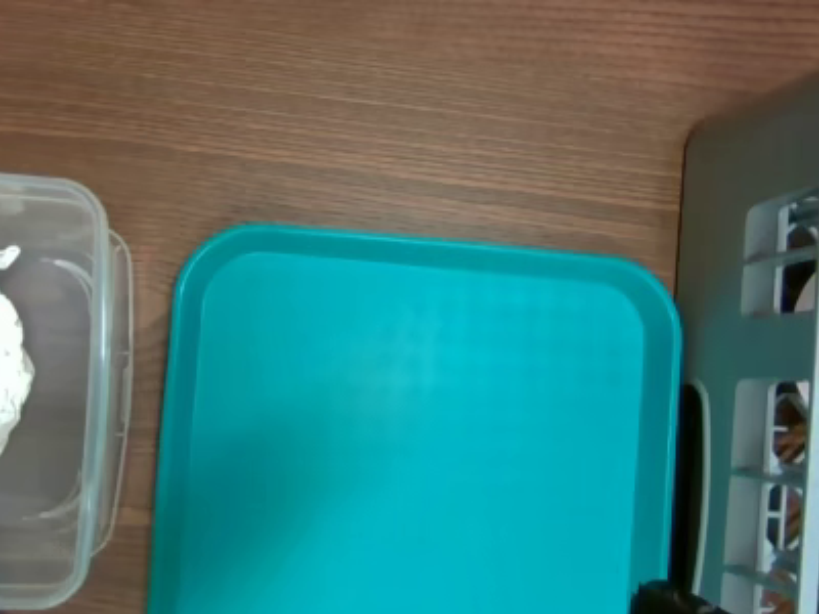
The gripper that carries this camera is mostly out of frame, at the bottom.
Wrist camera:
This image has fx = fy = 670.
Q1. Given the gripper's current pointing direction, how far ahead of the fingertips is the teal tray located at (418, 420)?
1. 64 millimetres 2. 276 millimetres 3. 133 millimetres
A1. 2. 276 millimetres

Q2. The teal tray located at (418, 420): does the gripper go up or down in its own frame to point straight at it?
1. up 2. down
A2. 2. down

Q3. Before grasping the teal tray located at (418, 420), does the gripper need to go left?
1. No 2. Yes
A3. 1. No

